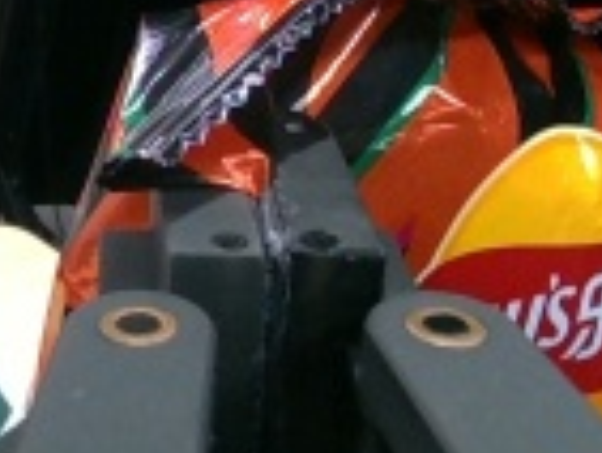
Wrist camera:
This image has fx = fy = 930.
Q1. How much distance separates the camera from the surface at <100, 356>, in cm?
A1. Its depth is about 7.1 cm.

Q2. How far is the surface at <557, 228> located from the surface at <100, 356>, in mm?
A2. 117 mm or so.

